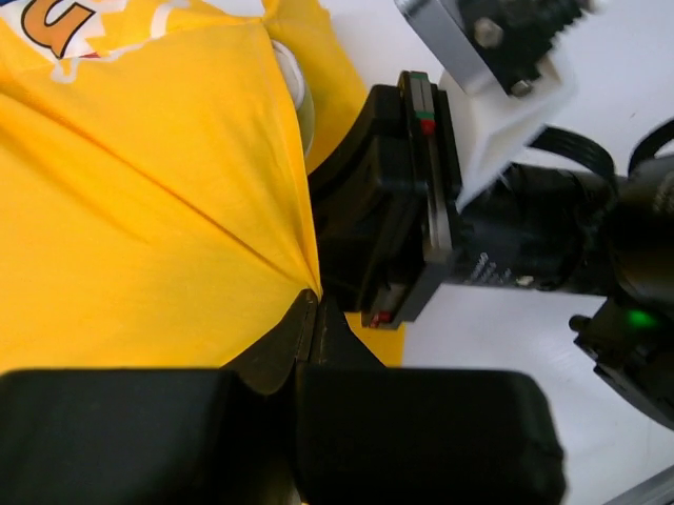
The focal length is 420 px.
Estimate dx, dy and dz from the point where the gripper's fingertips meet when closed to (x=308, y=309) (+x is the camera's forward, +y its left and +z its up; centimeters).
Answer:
(-2.6, 0.3, 0.1)

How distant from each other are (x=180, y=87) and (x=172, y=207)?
67 mm

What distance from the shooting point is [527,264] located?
16.6 centimetres

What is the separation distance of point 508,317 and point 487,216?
276 mm

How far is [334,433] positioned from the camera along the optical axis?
31 millimetres

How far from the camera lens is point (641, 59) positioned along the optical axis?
1.367 ft

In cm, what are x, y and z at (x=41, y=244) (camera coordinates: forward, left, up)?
(26.6, 19.2, 0.8)

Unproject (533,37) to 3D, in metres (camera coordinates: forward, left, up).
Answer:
(0.099, -0.048, 0.053)

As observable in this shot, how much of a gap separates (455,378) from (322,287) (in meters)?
0.159

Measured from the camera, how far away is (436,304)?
0.398m

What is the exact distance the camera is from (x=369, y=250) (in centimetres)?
16.4

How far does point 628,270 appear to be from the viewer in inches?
5.81

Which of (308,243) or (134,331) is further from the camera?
(134,331)

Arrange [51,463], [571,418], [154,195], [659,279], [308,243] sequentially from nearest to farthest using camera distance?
[51,463]
[659,279]
[308,243]
[154,195]
[571,418]

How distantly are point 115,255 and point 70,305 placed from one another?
0.156 ft

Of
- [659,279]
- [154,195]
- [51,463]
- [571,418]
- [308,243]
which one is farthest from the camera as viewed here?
[571,418]

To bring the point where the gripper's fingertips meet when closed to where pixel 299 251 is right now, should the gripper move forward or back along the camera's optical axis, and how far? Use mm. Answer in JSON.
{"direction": "forward", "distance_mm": 37}

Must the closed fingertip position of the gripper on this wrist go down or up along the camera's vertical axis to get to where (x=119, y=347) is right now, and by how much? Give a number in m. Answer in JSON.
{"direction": "down", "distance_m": 0.041}

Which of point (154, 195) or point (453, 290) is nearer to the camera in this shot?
point (154, 195)

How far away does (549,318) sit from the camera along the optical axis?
15.76 inches

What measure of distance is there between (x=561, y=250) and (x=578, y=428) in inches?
12.66

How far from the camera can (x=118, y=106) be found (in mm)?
239

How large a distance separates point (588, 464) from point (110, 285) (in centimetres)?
44.9

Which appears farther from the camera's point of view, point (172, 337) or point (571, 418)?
point (571, 418)

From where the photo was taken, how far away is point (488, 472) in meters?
0.030

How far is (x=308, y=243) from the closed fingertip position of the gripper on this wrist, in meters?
0.034

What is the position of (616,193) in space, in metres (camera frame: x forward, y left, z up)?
(0.156, -0.106, 0.024)
